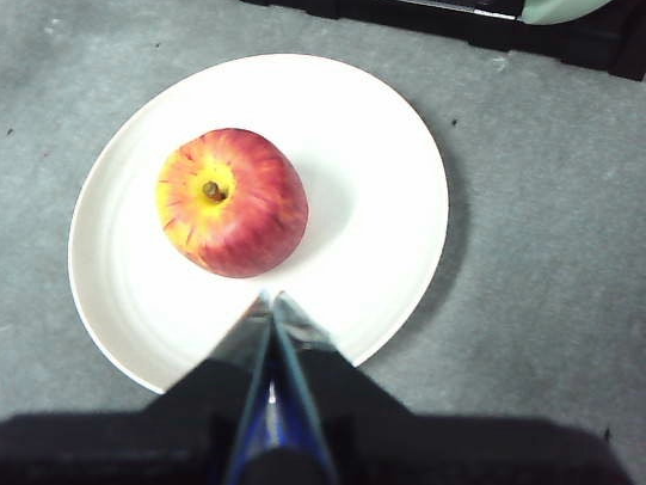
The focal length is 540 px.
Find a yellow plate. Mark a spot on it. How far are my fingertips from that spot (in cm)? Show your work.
Where the fingertips would meet: pixel (272, 309), depth: about 13.4 cm
Yellow plate: pixel (383, 207), depth: about 27.8 cm
Forward = object depth - fingertip depth = 27.8 - 13.4 = 14.4 cm
Right of the fingertips: about 5.7 cm
Down from the fingertips: about -2.5 cm
Straight-line distance = sqrt(forward^2 + right^2 + down^2) = sqrt(14.4^2 + 5.7^2 + (-2.5)^2) = 15.7 cm
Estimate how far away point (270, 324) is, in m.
0.112
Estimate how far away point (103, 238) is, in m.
0.305
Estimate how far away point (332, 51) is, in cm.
34.7
